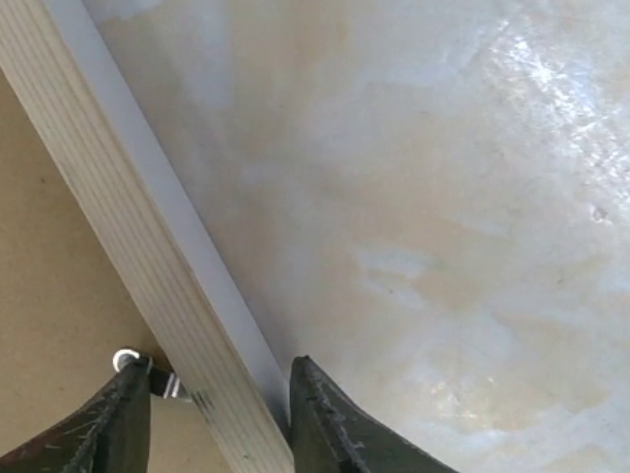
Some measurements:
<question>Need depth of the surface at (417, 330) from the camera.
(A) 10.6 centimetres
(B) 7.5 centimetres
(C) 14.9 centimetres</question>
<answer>(C) 14.9 centimetres</answer>
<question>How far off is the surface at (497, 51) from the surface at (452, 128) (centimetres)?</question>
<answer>1.7 centimetres.</answer>
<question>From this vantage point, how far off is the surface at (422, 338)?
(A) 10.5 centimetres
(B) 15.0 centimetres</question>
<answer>(B) 15.0 centimetres</answer>
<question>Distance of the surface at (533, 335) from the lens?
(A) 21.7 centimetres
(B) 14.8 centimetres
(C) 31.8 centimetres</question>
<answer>(B) 14.8 centimetres</answer>
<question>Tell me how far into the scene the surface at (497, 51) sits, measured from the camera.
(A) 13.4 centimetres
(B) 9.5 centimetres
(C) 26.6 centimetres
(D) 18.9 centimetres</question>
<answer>(A) 13.4 centimetres</answer>
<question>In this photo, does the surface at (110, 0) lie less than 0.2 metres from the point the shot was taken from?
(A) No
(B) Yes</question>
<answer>(B) Yes</answer>
